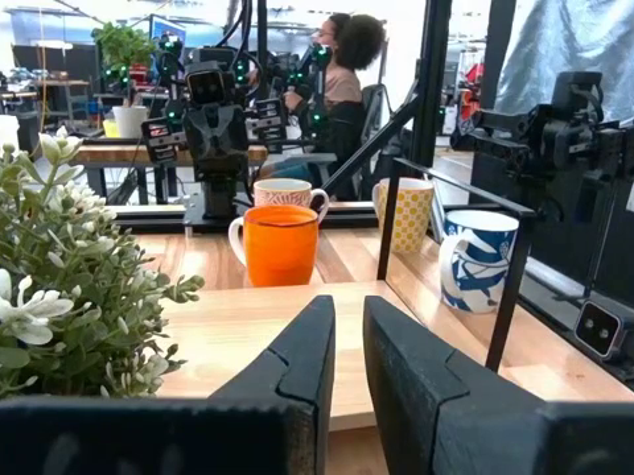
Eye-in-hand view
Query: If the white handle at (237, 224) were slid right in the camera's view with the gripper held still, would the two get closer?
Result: yes
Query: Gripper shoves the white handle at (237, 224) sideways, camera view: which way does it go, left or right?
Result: left
